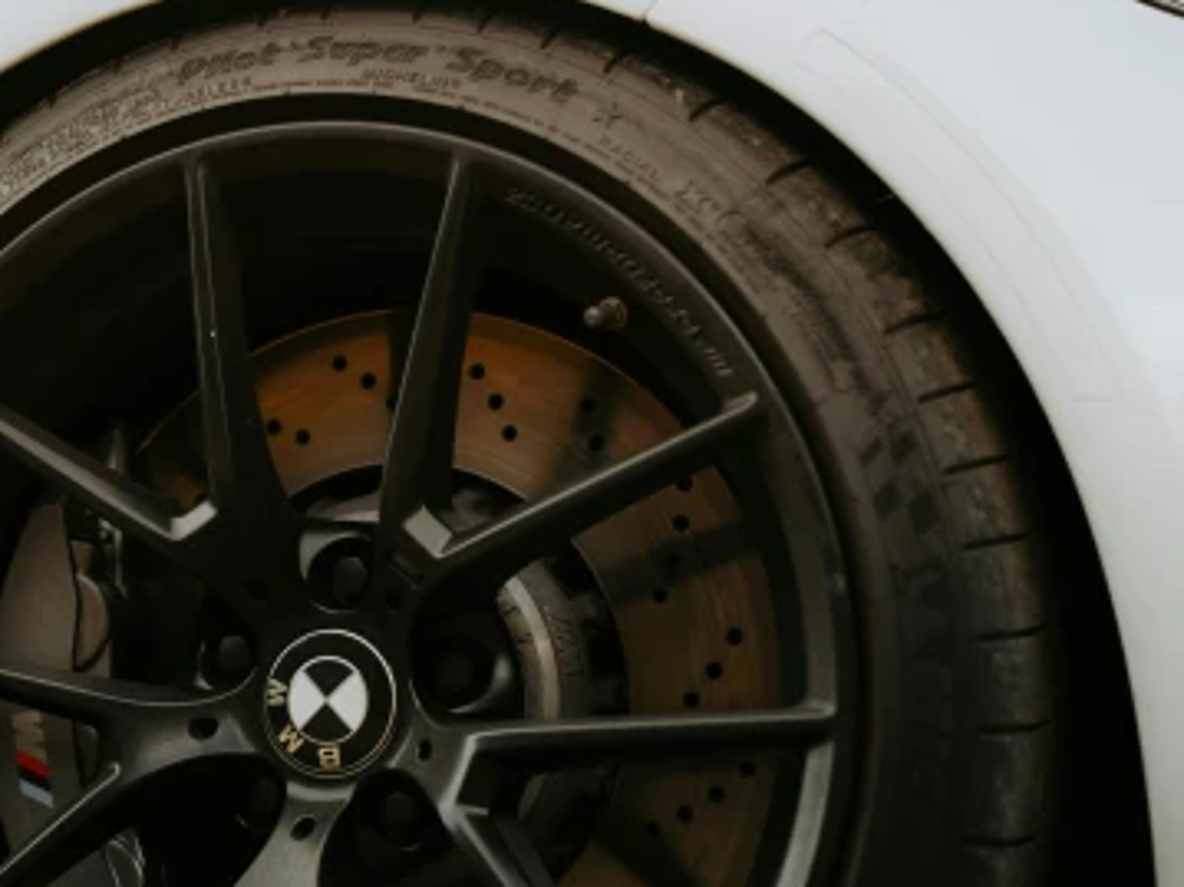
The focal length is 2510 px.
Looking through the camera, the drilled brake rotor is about 1.190 m away.
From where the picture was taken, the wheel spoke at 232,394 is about 1.134 m away.
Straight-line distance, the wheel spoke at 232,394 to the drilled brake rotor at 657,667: 0.241 m.
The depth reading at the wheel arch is 1.168 m.
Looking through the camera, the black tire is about 1.039 m away.
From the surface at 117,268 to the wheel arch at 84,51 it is 0.101 m.
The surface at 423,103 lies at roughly 1.106 m from the camera.
